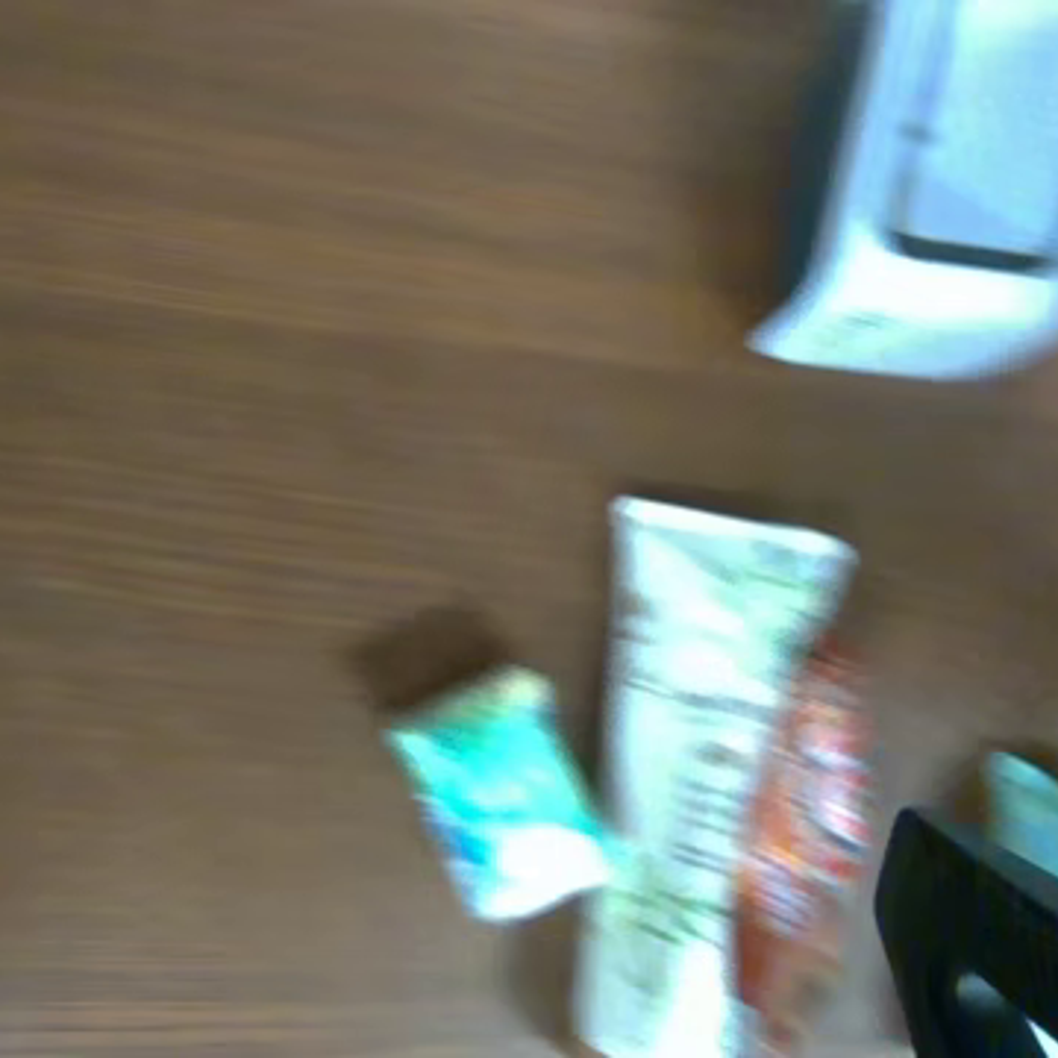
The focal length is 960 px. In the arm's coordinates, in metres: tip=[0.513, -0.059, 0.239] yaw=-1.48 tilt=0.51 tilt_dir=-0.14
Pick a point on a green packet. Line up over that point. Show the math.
Green packet: pixel (504, 794)
Where the gripper would land: (328, 652)
Error right in the picture ≈ 0.056 m
Error up in the picture ≈ -0.044 m
Picture right, in the arm's axes = (cos(yaw), sin(yaw)) = (cos(-1.48), sin(-1.48)) = (0.091, -0.996)
Picture up, in the arm's axes = (-sin(yaw), cos(yaw)) = (0.996, 0.091)
Move = error right * picture right + error up * picture up = 0.056 * (0.091, -0.996) + (-0.044) * (0.996, 0.091) = (-0.039, -0.060) m
New position = tip + move = (0.513, -0.059) + (-0.039, -0.060) = (0.474, -0.119) m
Length of the move = sqrt((-0.039)^2 + (-0.060)^2) = 0.072 m
Lined up already (within 0.02 m)? 0.072 >= 0.02, so no
